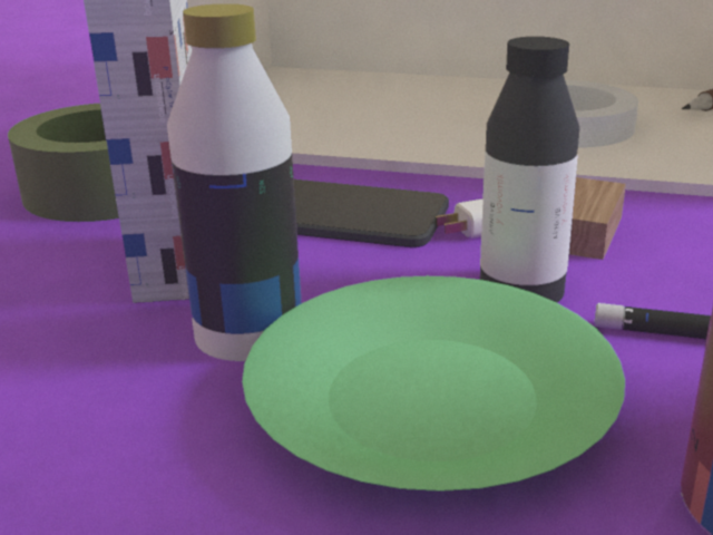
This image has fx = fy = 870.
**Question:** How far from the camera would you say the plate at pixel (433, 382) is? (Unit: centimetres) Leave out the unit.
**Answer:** 39.2

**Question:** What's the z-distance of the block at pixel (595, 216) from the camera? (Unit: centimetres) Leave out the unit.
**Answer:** 50.5

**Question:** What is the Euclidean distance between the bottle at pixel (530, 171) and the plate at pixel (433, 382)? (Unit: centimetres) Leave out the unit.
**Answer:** 11.5

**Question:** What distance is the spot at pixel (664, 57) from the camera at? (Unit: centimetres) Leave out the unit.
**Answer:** 79.4

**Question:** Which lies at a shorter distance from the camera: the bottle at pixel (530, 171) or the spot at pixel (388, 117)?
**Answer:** bottle at pixel (530, 171)

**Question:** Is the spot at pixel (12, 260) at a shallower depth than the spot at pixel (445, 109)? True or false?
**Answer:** true

